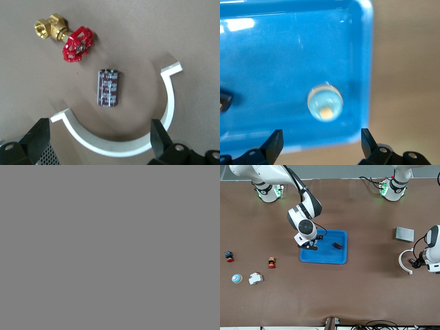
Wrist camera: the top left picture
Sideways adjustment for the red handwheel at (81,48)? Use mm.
left 27
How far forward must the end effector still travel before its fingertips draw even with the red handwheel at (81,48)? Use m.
0.063
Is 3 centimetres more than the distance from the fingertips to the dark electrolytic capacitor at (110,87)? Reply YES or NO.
NO
